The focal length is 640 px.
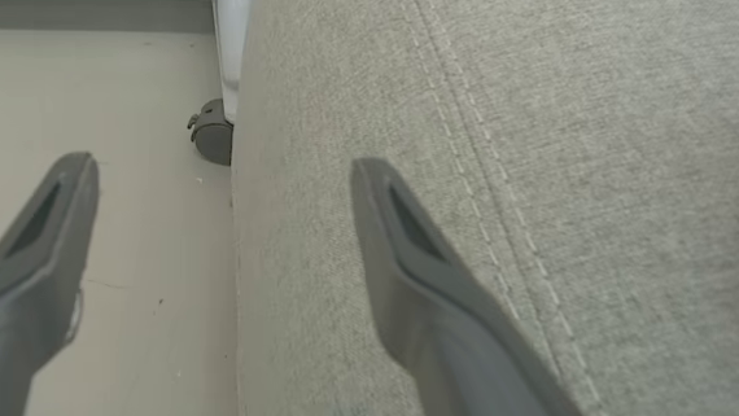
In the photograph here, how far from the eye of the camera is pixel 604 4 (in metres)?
0.196

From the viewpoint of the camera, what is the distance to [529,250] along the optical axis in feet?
0.514

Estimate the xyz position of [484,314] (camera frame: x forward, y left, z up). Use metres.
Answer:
(0.084, -0.013, -0.012)

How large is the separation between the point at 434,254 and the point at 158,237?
0.454m

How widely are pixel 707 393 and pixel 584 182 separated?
1.93 inches

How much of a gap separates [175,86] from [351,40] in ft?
1.456

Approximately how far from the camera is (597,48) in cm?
18.6

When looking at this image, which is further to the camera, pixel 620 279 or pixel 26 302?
pixel 620 279

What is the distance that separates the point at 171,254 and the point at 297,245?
0.317 m

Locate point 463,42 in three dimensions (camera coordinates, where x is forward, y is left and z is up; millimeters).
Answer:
(198, -27, 50)

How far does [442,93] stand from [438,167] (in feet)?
0.082

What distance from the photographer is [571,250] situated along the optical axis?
0.504ft

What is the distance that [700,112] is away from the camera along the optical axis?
0.169 m

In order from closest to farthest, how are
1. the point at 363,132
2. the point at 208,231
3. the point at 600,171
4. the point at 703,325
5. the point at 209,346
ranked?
the point at 703,325
the point at 600,171
the point at 363,132
the point at 209,346
the point at 208,231

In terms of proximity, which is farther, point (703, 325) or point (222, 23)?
point (222, 23)

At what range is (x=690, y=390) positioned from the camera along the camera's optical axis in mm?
134

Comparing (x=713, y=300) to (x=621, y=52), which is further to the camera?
(x=621, y=52)

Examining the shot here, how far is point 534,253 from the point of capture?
15.6cm

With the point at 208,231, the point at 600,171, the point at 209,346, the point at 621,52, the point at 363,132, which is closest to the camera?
the point at 600,171

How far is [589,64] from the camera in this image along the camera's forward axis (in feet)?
0.599

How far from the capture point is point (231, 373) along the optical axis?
46.0 centimetres

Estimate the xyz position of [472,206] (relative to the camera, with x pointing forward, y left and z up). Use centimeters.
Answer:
(16.8, -2.4, 0.1)

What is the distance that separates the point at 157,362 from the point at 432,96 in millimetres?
339
